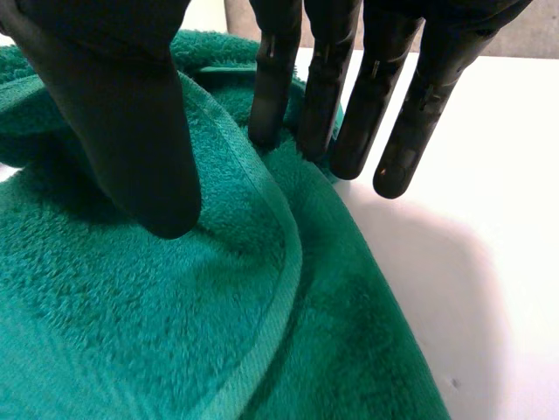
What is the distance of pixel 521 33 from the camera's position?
52.7 cm

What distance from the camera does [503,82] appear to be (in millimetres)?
461

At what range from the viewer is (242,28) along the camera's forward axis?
33.83 inches

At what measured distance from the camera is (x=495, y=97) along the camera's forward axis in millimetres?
425

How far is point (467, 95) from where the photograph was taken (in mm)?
440

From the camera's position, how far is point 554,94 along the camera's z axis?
1.359 ft
